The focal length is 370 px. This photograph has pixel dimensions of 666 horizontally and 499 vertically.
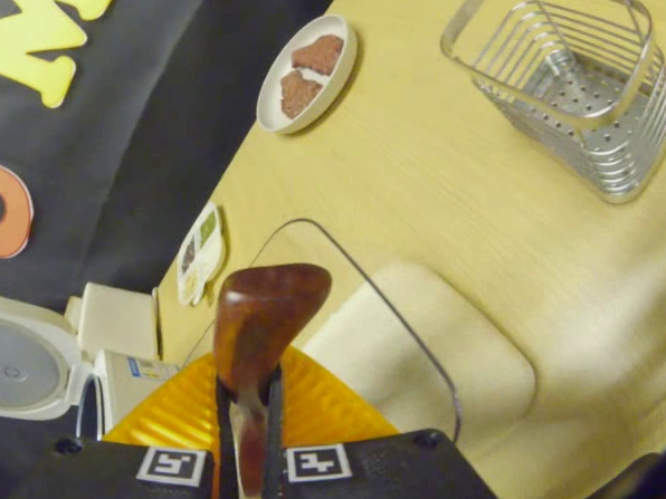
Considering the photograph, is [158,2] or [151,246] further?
[151,246]

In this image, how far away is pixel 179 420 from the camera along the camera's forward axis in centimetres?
8.7

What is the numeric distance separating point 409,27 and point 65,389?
0.671m

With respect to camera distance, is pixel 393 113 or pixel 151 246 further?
pixel 151 246

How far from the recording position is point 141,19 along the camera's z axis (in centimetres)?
44.7

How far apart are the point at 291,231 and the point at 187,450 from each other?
0.344 metres

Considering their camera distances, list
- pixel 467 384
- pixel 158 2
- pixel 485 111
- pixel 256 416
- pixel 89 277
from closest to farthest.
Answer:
pixel 256 416 < pixel 467 384 < pixel 485 111 < pixel 158 2 < pixel 89 277

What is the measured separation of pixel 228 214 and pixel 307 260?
25.1 cm

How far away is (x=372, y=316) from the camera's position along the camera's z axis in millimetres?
264

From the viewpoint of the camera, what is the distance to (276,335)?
94mm

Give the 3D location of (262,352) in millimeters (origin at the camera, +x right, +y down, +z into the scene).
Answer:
(-19, 34, 98)

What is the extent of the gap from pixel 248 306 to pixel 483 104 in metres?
0.246

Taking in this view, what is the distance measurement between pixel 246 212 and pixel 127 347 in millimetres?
364

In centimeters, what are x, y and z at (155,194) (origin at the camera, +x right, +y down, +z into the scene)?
(-36.3, -12.5, 66.8)

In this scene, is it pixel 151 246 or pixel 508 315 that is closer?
pixel 508 315

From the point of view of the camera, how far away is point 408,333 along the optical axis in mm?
235

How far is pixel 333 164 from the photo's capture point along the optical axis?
37.4cm

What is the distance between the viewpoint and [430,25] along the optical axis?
0.288m

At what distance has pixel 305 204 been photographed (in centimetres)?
39.6

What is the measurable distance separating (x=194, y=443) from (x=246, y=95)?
66.4cm

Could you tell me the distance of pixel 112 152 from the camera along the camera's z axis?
58.7 centimetres

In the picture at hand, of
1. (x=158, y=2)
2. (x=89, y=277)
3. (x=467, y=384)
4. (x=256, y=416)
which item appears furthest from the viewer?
(x=89, y=277)

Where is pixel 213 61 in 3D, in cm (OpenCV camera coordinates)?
(-20.0, -38.7, 54.3)
